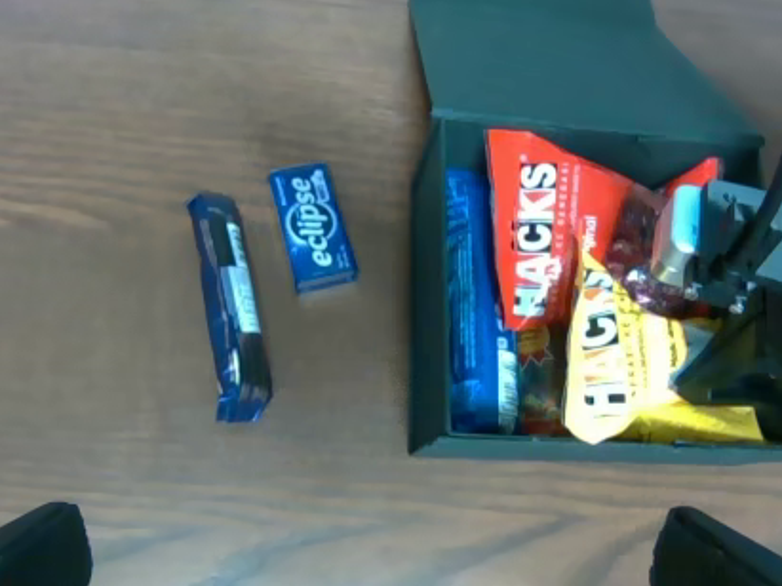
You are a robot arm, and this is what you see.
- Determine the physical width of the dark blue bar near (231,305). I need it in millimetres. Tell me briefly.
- Something like 30 mm.
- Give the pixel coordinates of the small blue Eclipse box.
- (314,229)
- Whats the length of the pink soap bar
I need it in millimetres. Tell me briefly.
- I can't answer that: there isn't a pink soap bar in the photo.
